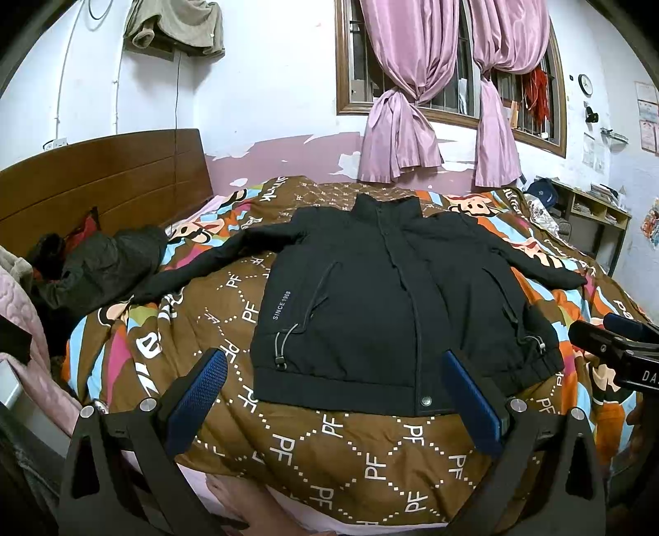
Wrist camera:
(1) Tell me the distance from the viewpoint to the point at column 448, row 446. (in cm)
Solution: 21.7 cm
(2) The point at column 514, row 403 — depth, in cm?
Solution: 6.3 cm
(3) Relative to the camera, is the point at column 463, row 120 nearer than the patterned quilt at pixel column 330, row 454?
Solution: no
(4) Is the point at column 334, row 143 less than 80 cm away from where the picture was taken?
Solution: no
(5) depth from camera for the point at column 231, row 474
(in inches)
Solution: 8.4 in
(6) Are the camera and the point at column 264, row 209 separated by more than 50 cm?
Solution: yes
